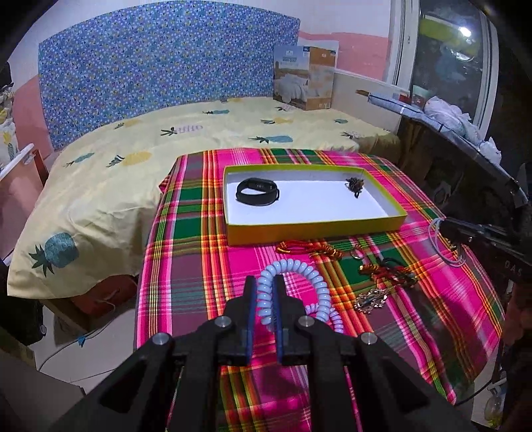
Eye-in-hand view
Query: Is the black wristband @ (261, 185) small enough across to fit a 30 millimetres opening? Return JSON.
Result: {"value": false}
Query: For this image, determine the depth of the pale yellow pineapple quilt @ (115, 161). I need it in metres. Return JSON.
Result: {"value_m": 0.561}
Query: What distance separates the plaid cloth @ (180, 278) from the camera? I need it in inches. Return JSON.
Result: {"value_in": 8.1}
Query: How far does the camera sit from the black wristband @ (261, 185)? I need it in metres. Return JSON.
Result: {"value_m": 0.327}
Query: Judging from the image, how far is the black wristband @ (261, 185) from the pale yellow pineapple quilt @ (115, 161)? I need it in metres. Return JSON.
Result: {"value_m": 0.598}
